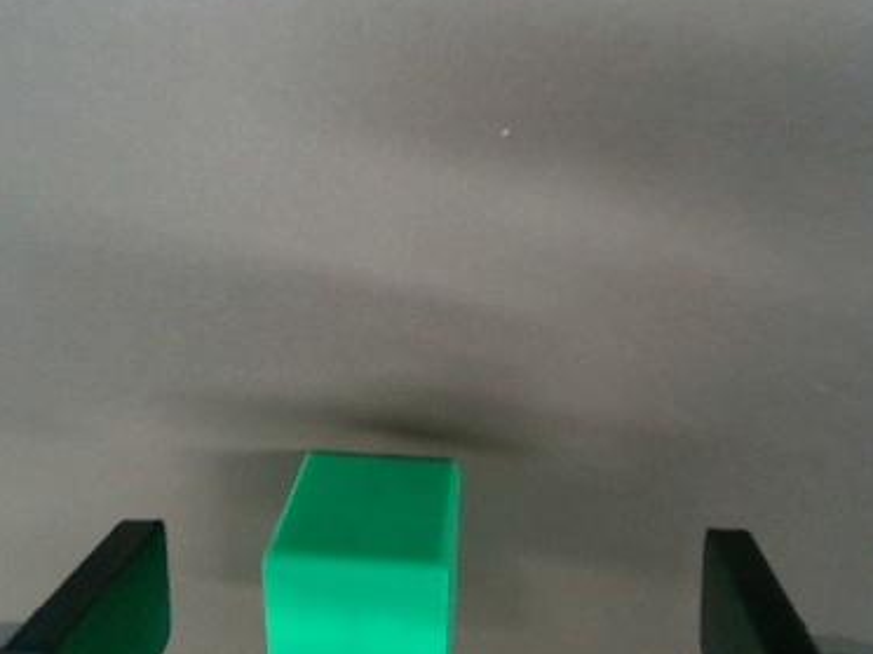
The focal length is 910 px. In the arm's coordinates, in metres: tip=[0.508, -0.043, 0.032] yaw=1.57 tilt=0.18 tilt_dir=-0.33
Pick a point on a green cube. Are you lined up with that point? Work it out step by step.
Green cube: pixel (360, 612)
Spot straight below the gripper: (436, 583)
Error right in the picture ≈ -0.014 m
Error up in the picture ≈ -0.006 m
Picture right, in the arm's axes = (cos(yaw), sin(yaw)) = (cos(1.57), sin(1.57)) = (0.001, 1.000)
Picture up, in the arm's axes = (-sin(yaw), cos(yaw)) = (-1.000, 0.001)
Move = error right · picture right + error up · picture up = -0.014 · (0.001, 1.000) + (-0.006) · (-1.000, 0.001) = (0.006, -0.014) m
Goal = tip + move = (0.508, -0.043) + (0.006, -0.014) = (0.514, -0.057) m
Length of the move = √(0.006² + (-0.014)²) = 0.015 m
Lined up (within 0.02 m)? 0.015 < 0.02, so yes
